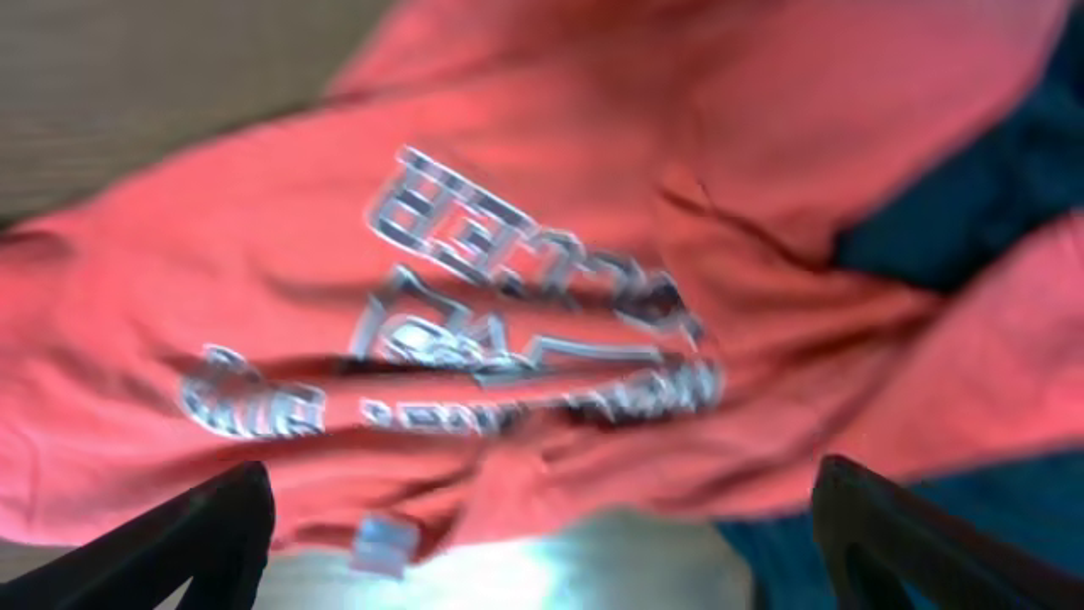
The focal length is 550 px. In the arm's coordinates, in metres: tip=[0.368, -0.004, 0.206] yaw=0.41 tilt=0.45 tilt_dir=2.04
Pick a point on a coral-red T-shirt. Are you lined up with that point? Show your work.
Coral-red T-shirt: at (559, 255)
Going straight down, the gripper lands at: (547, 378)
Gap right in the image ≈ 0.006 m
Gap up in the image ≈ 0.063 m
Image right, in the arm's axes = (cos(yaw), sin(yaw)) = (cos(0.41), sin(0.41)) = (0.917, 0.399)
Image up, in the arm's axes = (-sin(yaw), cos(yaw)) = (-0.399, 0.917)
Move = gap right * image right + gap up * image up = 0.006 * (0.917, 0.399) + 0.063 * (-0.399, 0.917) = (-0.020, 0.060) m
Target = tip + move = (0.368, -0.004) + (-0.020, 0.060) = (0.348, 0.056) m
Distance to move = sqrt((-0.020)^2 + 0.060^2) = 0.063 m
Lined up (within 0.02 m)? 0.063 >= 0.02, so no
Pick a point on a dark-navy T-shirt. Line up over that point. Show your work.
Dark-navy T-shirt: at (1000, 170)
Going straight down, the gripper lands at: (547, 378)
Gap right in the image ≈ 0.229 m
Gap up in the image ≈ 0.108 m
Image right, in the arm's axes = (cos(yaw), sin(yaw)) = (cos(0.41), sin(0.41)) = (0.917, 0.399)
Image up, in the arm's axes = (-sin(yaw), cos(yaw)) = (-0.399, 0.917)
Move = gap right * image right + gap up * image up = 0.229 * (0.917, 0.399) + 0.108 * (-0.399, 0.917) = (0.167, 0.190) m
Target = tip + move = (0.368, -0.004) + (0.167, 0.190) = (0.535, 0.186) m
Distance to move = sqrt(0.167^2 + 0.190^2) = 0.253 m
Already lined up (within 0.02 m)? 0.253 >= 0.02, so no
